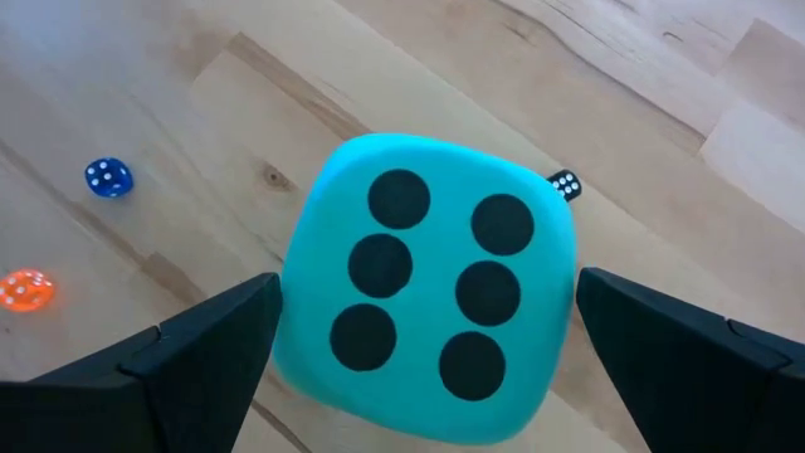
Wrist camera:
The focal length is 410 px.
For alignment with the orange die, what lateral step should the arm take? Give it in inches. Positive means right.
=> -6.9
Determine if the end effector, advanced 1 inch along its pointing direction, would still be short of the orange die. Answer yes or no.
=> yes
